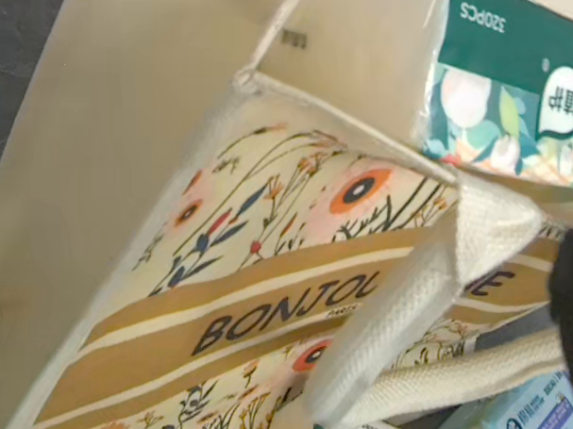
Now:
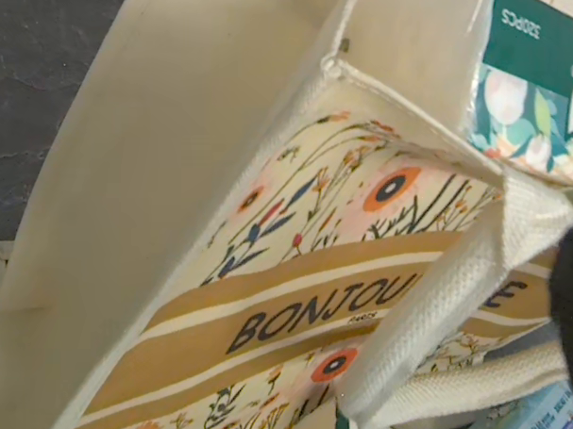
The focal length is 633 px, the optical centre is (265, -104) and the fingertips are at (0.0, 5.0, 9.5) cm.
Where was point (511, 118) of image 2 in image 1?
[473, 120]
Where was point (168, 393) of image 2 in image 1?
[130, 396]
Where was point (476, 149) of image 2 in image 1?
[427, 157]
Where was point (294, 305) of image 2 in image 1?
[263, 306]
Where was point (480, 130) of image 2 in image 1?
[437, 135]
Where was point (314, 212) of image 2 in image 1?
[271, 219]
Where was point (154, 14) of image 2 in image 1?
[96, 11]
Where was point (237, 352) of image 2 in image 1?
[204, 352]
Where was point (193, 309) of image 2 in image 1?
[144, 318]
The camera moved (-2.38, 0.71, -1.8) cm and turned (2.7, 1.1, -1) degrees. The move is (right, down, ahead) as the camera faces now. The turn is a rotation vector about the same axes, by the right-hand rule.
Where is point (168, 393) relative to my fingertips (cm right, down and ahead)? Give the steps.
Same point in image 1: (130, 396)
Lens distortion: small
With the camera's turn undone = (130, 396) rotated by (-2.7, -1.1, 1) degrees = (102, 446)
Shift in x = 102 - 168 = -66 px
Pixels from centre = 102 - 265 = -163 px
Depth = (focal length * move right - pixels from centre * move ahead) / shift = (633 * (-2.38) - (-163) * (-1.8)) / (-66) = (-1506.54 - 293.4) / (-66) = -1799.94 / (-66) = 27.3 cm
Right of the camera: about -4.2 cm
Down from the camera: about 20.1 cm
From the fingertips = (right, down, depth) - fingertips = (-4.2, 20.1, 27.3) - (0.0, 5.0, 9.5) = (-4.2, 15.1, 17.8) cm
Between the fingers? no
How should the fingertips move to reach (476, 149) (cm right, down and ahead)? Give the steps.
Same point in image 1: (427, 157)
Lens distortion: small
With the camera's turn undone = (427, 157) rotated by (-2.7, -1.1, 1) degrees = (412, 194)
Shift in x = 412 - 476 = -64 px
Pixels from centre = 412 - 265 = 147 px
Depth = (focal length * move right - pixels from centre * move ahead) / shift = (633 * (-2.38) - 147 * (-1.8)) / (-64) = (-1506.54 - (-264.6)) / (-64) = -1241.94 / (-64) = 19.4 cm
Right of the camera: about 6.4 cm
Down from the camera: about 7.3 cm
From the fingertips = (right, down, depth) - fingertips = (6.4, 7.3, 19.4) - (0.0, 5.0, 9.5) = (6.4, 2.3, 9.9) cm
Between the fingers? no
